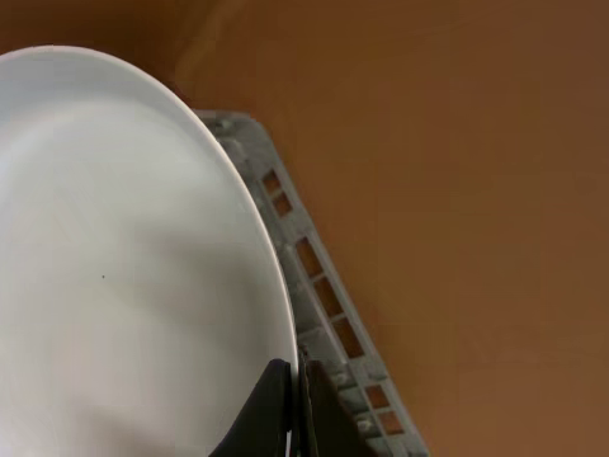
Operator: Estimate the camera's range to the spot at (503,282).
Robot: 411 mm
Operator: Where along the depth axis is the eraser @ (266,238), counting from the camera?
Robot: not in the image
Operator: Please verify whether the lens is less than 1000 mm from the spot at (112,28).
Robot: yes
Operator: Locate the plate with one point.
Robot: (81,254)
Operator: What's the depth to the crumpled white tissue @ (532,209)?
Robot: not in the image
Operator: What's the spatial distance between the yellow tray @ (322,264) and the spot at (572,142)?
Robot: can't see any yellow tray
